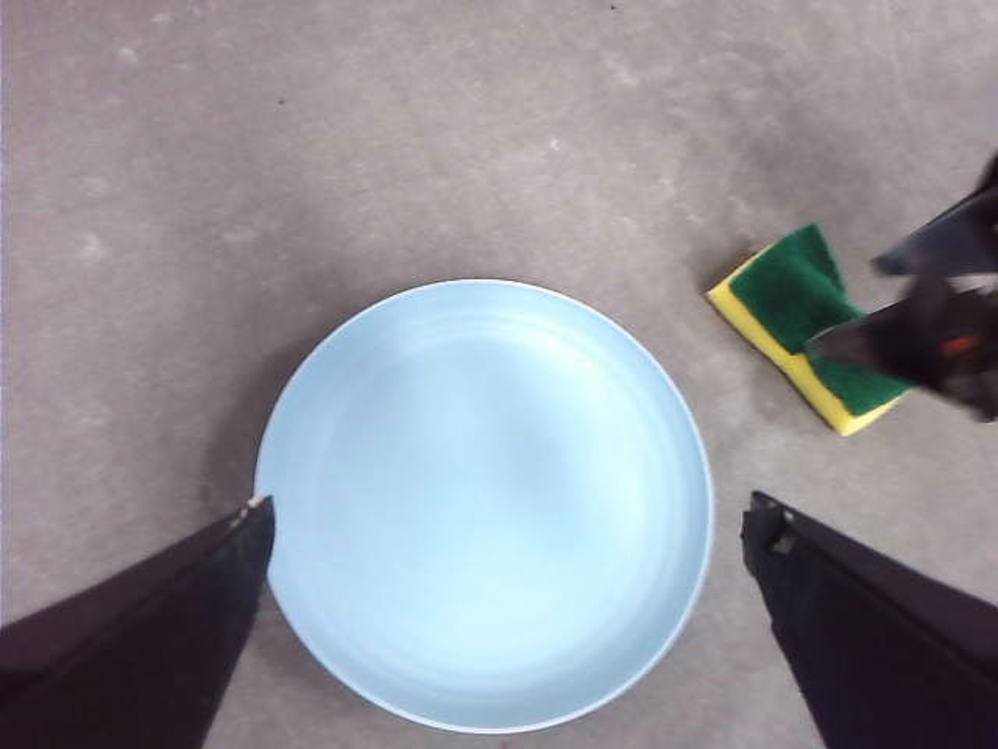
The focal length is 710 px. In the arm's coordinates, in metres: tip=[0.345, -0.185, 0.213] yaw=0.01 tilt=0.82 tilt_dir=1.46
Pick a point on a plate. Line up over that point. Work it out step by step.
Plate: pixel (484, 464)
Where the gripper would land: (455, 634)
Gap right in the picture ≈ 0.012 m
Gap up in the picture ≈ 0.076 m
Picture right, in the arm's axes = (cos(yaw), sin(yaw)) = (cos(0.01), sin(0.01)) = (1.000, 0.010)
Picture up, in the arm's axes = (-sin(yaw), cos(yaw)) = (-0.010, 1.000)
Move = gap right × picture right + gap up × picture up = 0.012 × (1.000, 0.010) + 0.076 × (-0.010, 1.000) = (0.011, 0.076) m
Goal = tip + move = (0.345, -0.185) + (0.011, 0.076) = (0.356, -0.109) m
Length of the move = √(0.011² + 0.076²) = 0.077 m
Already lined up (within 0.02 m)? 0.077 ≥ 0.02, so no
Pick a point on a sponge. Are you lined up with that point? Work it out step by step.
Sponge: pixel (782, 297)
Where the gripper would land: (455, 634)
Gap right in the picture ≈ 0.164 m
Gap up in the picture ≈ 0.163 m
Picture right, in the arm's axes = (cos(yaw), sin(yaw)) = (cos(0.01), sin(0.01)) = (1.000, 0.010)
Picture up, in the arm's axes = (-sin(yaw), cos(yaw)) = (-0.010, 1.000)
Move = gap right × picture right + gap up × picture up = 0.164 × (1.000, 0.010) + 0.163 × (-0.010, 1.000) = (0.162, 0.165) m
Goal = tip + move = (0.345, -0.185) + (0.162, 0.165) = (0.507, -0.020) m
Length of the move = √(0.162² + 0.165²) = 0.231 m
Lined up (within 0.02 m)? 0.231 ≥ 0.02, so no
